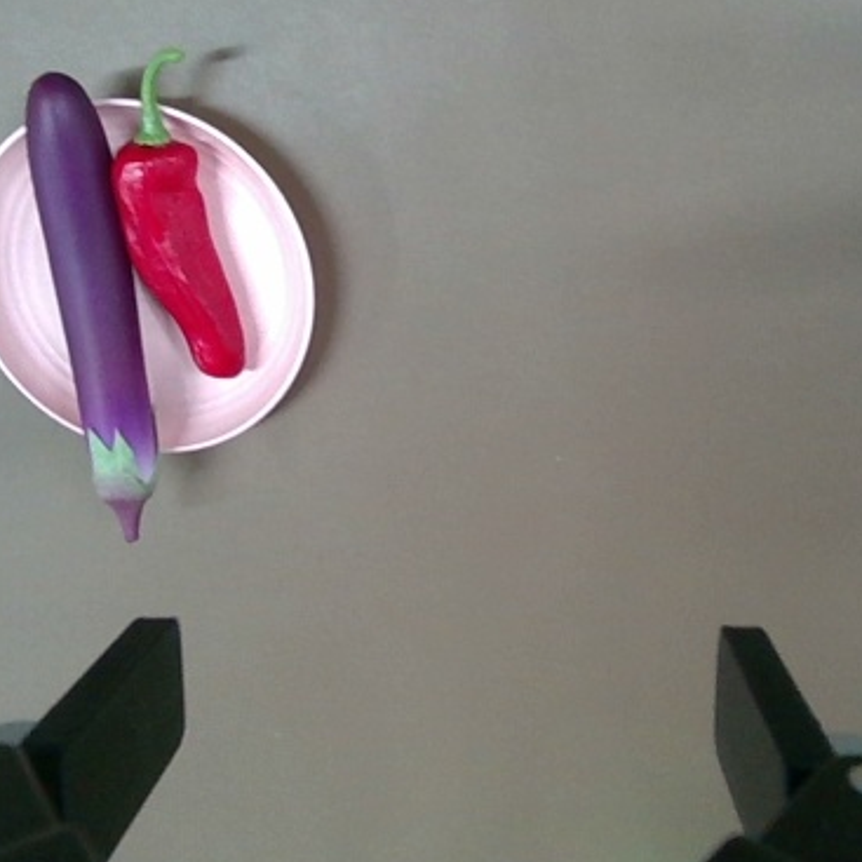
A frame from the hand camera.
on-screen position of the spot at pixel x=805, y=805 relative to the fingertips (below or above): below
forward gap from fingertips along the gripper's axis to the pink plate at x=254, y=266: 0.35 m
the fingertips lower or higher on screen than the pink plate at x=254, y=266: lower
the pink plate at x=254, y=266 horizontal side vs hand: left
